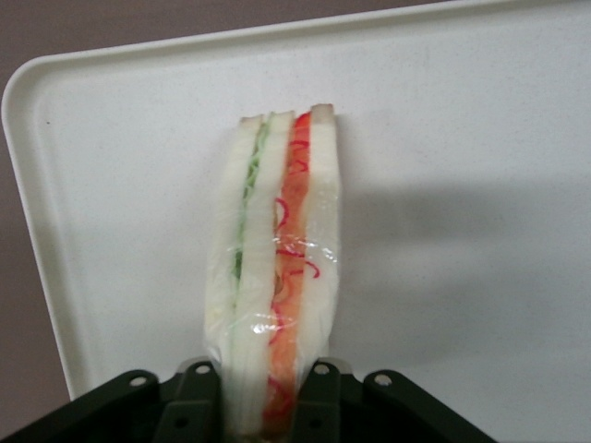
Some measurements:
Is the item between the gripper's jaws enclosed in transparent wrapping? Yes, it is enclosed in clear plastic wrapping.
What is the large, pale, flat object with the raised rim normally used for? A tray is normally used for carrying or holding food and other items.
Is the separation between the spot at [140, 383] and the camera under 20 centimetres? yes
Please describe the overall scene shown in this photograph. A black two-jawed gripper is positioned around a wrapped sandwich with green and orange-red fillings between slices of white bread. Beneath it is a pale tray with a rounded corner and a raised rim. The tray rests on a brownish surface, and a soft shadow falls across its right side.
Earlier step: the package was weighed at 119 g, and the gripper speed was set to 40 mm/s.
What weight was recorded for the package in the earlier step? 119 g
